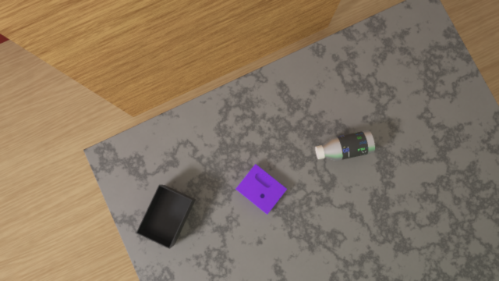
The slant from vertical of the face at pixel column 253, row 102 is 90°.
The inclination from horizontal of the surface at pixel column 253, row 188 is 0°.
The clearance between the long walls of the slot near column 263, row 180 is 1.8 cm.
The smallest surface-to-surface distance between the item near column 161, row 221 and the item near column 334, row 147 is 29.3 cm.
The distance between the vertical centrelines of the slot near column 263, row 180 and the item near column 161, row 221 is 22.8 cm.
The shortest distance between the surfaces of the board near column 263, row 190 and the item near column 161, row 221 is 9.4 cm.
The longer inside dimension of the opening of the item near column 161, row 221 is 10.9 cm.
